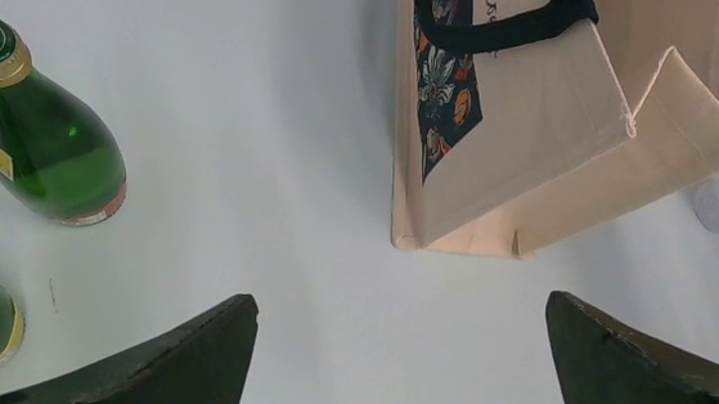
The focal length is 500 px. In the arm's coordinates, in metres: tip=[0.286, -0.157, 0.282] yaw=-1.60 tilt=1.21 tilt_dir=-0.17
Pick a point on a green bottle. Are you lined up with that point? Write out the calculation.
Green bottle: pixel (5, 315)
Going straight down, the gripper lands at: (283, 364)
Error right in the picture ~ -0.171 m
Error up in the picture ~ 0.022 m
Picture right, in the arm's axes = (cos(yaw), sin(yaw)) = (cos(-1.60), sin(-1.60)) = (-0.029, -1.000)
Picture up, in the arm's axes = (-sin(yaw), cos(yaw)) = (1.000, -0.029)
Move = error right * picture right + error up * picture up = -0.171 * (-0.029, -1.000) + 0.022 * (1.000, -0.029) = (0.027, 0.170) m
New position = tip + move = (0.286, -0.157) + (0.027, 0.170) = (0.313, 0.013) m
Distance to move = sqrt(0.027**2 + 0.170**2) = 0.172 m
Lined up (within 0.02 m)? 0.172 >= 0.02, so no
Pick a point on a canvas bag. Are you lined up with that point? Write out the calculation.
Canvas bag: pixel (548, 122)
Going straight down, the gripper lands at: (283, 364)
Error right in the picture ~ 0.113 m
Error up in the picture ~ 0.120 m
Picture right, in the arm's axes = (cos(yaw), sin(yaw)) = (cos(-1.60), sin(-1.60)) = (-0.029, -1.000)
Picture up, in the arm's axes = (-sin(yaw), cos(yaw)) = (1.000, -0.029)
Move = error right * picture right + error up * picture up = 0.113 * (-0.029, -1.000) + 0.120 * (1.000, -0.029) = (0.117, -0.116) m
New position = tip + move = (0.286, -0.157) + (0.117, -0.116) = (0.403, -0.273) m
Distance to move = sqrt(0.117**2 + (-0.116)**2) = 0.165 m
Lined up (within 0.02 m)? 0.165 >= 0.02, so no
